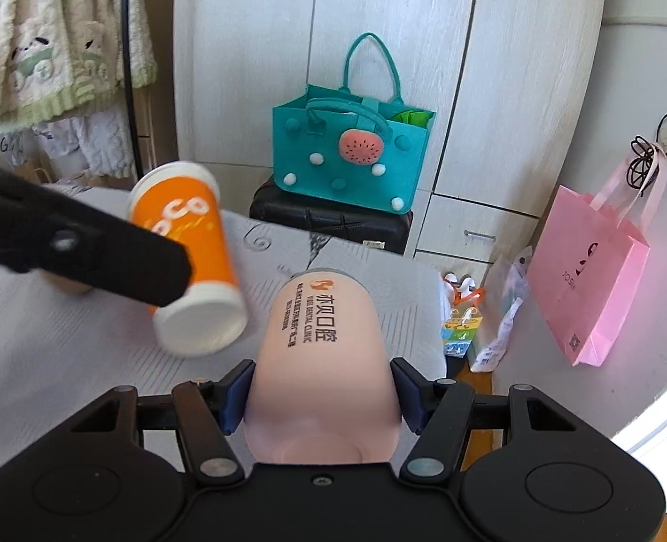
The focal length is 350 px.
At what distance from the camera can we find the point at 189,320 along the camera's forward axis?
0.195m

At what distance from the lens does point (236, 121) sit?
811mm

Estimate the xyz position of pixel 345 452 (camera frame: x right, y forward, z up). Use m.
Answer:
(0.004, 0.093, -0.054)

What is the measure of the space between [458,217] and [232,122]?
25.86 inches

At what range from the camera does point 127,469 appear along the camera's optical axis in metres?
0.048

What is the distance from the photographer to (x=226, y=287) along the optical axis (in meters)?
0.204

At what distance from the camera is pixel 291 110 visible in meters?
0.601

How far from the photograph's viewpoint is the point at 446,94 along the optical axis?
2.364 feet

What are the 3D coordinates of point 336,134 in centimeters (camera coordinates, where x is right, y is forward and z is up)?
(0.6, 62.0, 25.5)

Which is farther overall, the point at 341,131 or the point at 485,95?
the point at 485,95

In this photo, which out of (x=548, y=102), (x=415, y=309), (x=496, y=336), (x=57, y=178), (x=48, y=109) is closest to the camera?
(x=415, y=309)

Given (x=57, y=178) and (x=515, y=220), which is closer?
(x=515, y=220)

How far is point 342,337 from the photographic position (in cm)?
11.9

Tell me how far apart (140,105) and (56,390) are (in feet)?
3.281

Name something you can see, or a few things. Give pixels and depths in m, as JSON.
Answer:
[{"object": "peach cup", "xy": [321, 336], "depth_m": 0.118}]

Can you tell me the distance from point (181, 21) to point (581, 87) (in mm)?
1012

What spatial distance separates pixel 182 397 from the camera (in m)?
0.081

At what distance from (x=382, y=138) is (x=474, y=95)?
0.319 metres
